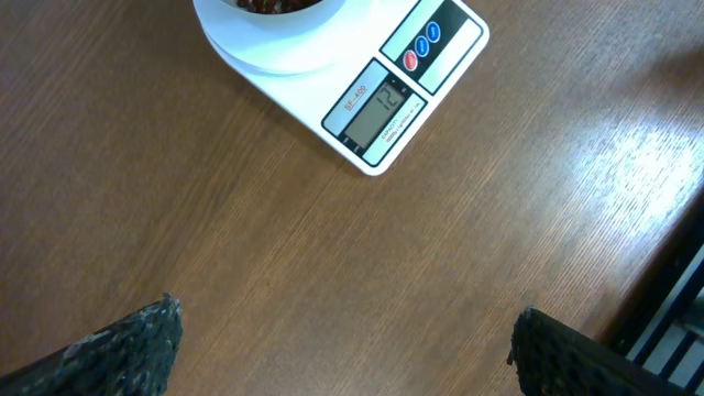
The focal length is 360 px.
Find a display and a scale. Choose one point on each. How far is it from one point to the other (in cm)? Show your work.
Display: at (380, 109), depth ≈ 27.9 cm
Scale: at (358, 62), depth ≈ 27.7 cm
Gap across the image ≈ 4.0 cm
Depth gap = 27.9 - 27.7 = 0.2 cm
Total distance = √(gap across the image² + depth gap²) = √(4.0² + 0.2²) = 4.0 cm
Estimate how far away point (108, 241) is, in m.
0.30
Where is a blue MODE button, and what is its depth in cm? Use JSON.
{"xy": [433, 28], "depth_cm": 27.9}
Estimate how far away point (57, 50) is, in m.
0.31
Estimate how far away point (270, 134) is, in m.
0.30
